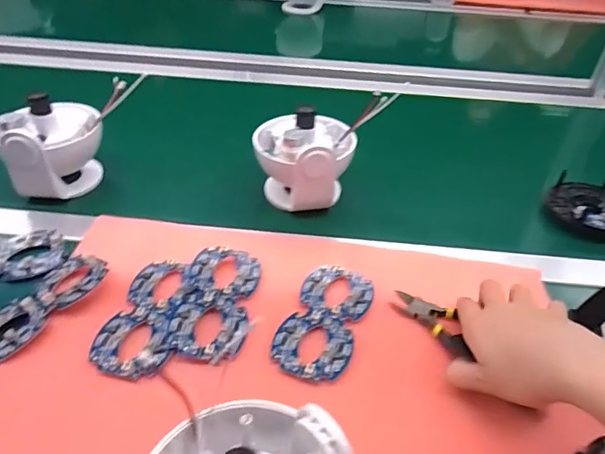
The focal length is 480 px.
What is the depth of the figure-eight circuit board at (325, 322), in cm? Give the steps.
Edges: (343, 268), (300, 378)
Physical size ≈ 10.7 cm
Apparent size = √((343 - 300)² + (378 - 268)²) = 118 px
Depth = focal length × physical size / apparent size = 480 × 10.7 / 118 = 43.5 cm
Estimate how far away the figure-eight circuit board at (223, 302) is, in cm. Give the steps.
Edges: (211, 247), (211, 361)
Physical size ≈ 10.5 cm
Apparent size = 361 - 247 = 114 px
Depth = focal length × physical size / apparent size = 480 × 10.5 / 114 = 44.2 cm
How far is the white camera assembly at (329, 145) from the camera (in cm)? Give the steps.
Edges: (254, 130), (399, 96)
Physical size ≈ 17.9 cm
Apparent size = √((399 - 254)² + (130 - 96)²) = 149 px
Depth = focal length × physical size / apparent size = 480 × 17.9 / 149 = 57.7 cm
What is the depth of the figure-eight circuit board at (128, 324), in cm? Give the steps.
Edges: (185, 264), (111, 375)
Physical size ≈ 11.9 cm
Apparent size = √((185 - 111)² + (375 - 264)²) = 133 px
Depth = focal length × physical size / apparent size = 480 × 11.9 / 133 = 42.9 cm
